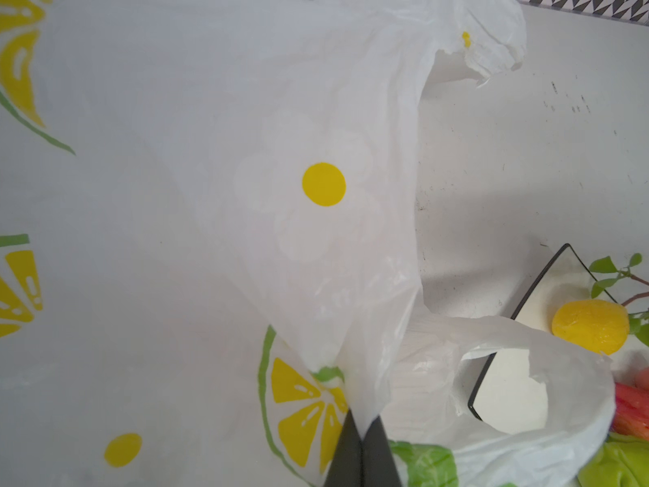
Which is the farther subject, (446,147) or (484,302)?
(446,147)

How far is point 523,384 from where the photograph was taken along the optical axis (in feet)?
0.835

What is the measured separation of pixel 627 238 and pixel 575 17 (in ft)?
1.391

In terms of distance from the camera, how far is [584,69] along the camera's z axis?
44.6 centimetres

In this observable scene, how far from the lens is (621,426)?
0.234 m

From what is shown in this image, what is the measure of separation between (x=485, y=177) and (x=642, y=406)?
272 mm

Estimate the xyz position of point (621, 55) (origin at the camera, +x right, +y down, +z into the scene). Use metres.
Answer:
(0.551, -0.329, 0.479)

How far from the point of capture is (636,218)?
1.157ft

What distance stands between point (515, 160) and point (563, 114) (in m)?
0.145

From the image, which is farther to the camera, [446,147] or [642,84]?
[642,84]

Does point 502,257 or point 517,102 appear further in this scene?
point 517,102

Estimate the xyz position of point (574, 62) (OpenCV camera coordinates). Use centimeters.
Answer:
(42.7, -29.0, 44.7)

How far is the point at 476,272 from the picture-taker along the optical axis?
29.0 cm

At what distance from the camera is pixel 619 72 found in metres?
0.463

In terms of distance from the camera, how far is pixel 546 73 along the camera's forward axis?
42.4 cm

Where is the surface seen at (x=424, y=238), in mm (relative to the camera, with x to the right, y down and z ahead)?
(112, -5, 294)

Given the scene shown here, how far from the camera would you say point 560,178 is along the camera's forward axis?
1.165ft

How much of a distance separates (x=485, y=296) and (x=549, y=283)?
8.5cm

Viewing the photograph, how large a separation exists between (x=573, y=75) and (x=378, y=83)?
515 mm

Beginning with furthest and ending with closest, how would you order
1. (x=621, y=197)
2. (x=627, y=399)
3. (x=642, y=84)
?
1. (x=642, y=84)
2. (x=621, y=197)
3. (x=627, y=399)

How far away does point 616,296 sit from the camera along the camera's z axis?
305 mm

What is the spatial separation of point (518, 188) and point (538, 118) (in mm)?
135

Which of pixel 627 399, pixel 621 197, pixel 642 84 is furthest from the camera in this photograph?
pixel 642 84
